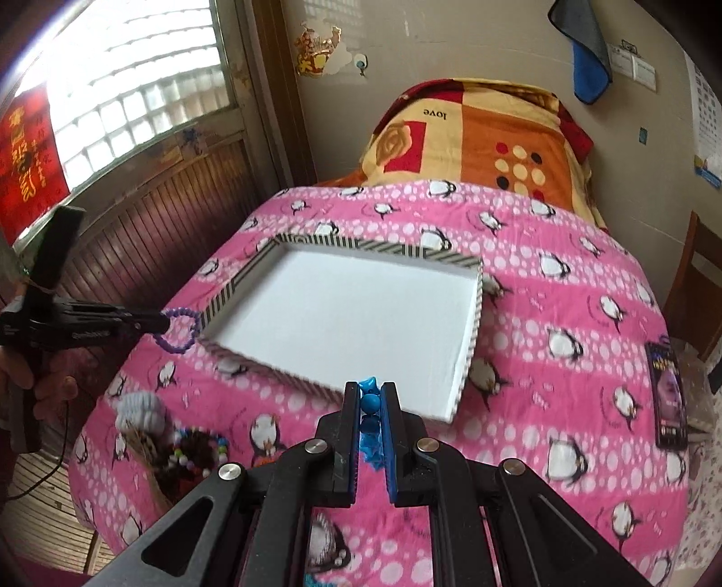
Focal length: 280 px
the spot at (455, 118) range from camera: 0.482m.
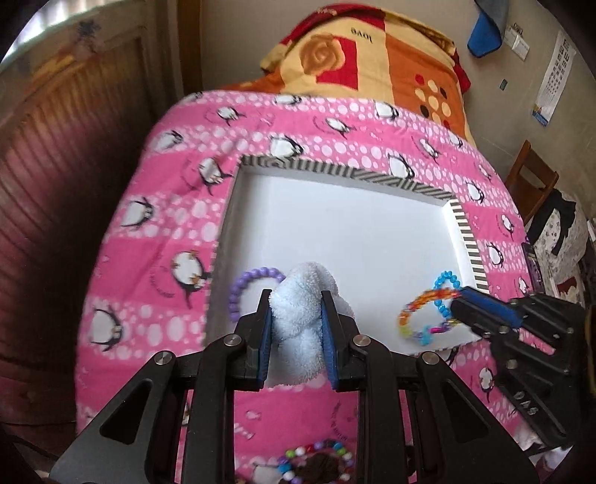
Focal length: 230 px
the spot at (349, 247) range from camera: 0.260m.
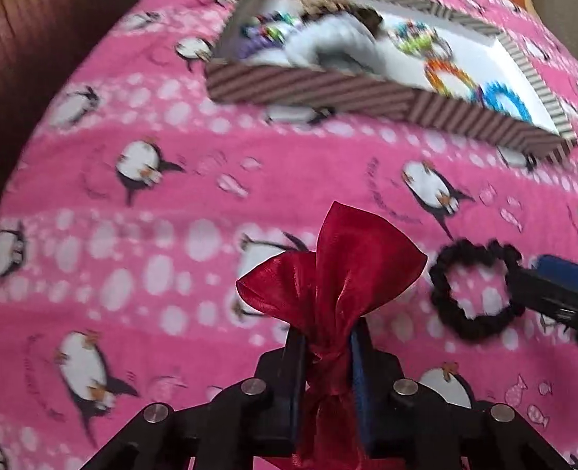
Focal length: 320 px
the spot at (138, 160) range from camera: 0.190m.
